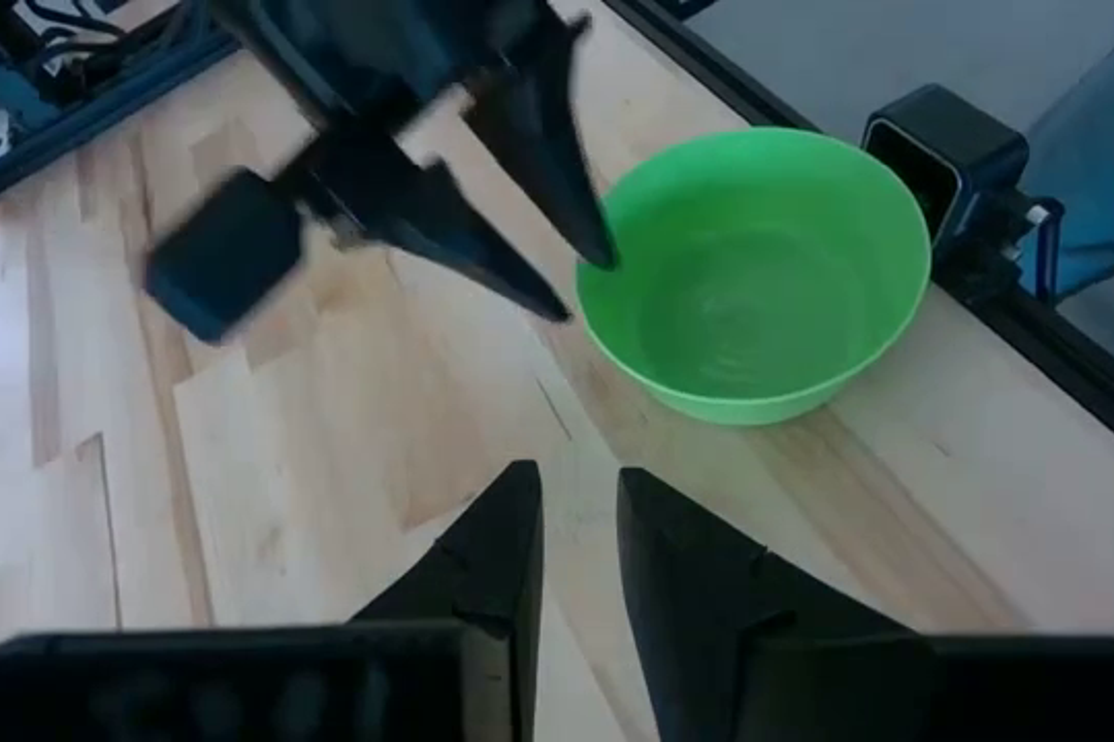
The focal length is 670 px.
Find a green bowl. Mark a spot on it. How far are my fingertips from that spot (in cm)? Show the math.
Where the fingertips would meet: pixel (585, 494), depth: about 11.0 cm
Green bowl: pixel (758, 297), depth: about 27.0 cm
Ahead = object depth - fingertip depth = 27.0 - 11.0 = 16.0 cm
Right of the fingertips: about 8.5 cm
Down from the fingertips: about -5.1 cm
Distance = sqrt(ahead^2 + right^2 + down^2) = sqrt(16.0^2 + 8.5^2 + (-5.1)^2) = 18.8 cm
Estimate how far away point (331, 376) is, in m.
0.32
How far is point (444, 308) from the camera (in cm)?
31.9
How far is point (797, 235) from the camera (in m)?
0.27
